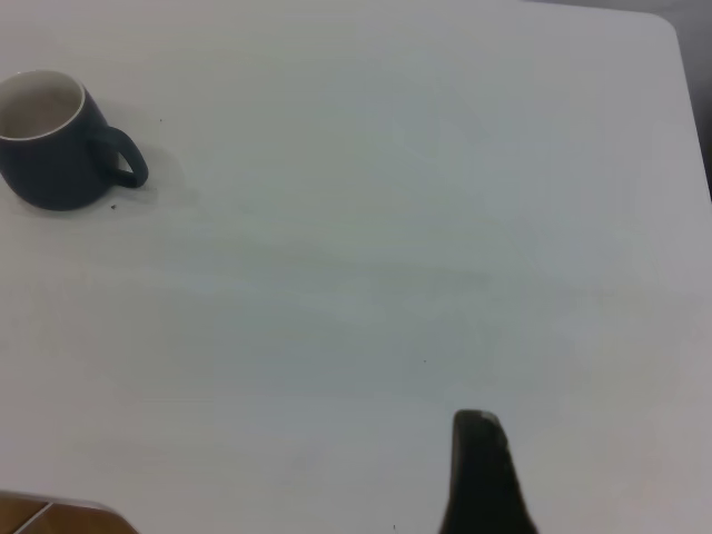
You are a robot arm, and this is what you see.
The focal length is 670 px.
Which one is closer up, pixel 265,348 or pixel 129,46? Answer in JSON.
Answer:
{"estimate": "pixel 265,348"}
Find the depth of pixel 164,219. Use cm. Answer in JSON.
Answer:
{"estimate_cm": 55.4}
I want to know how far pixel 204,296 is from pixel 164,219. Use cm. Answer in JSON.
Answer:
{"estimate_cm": 8.2}
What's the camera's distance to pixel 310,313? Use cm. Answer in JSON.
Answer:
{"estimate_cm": 51.1}
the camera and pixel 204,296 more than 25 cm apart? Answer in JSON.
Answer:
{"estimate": true}
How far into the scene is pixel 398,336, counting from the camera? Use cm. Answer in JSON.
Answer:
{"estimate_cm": 50.1}
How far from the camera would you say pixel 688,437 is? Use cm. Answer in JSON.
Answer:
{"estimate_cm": 46.5}
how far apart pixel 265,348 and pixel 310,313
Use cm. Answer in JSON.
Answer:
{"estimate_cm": 4.4}
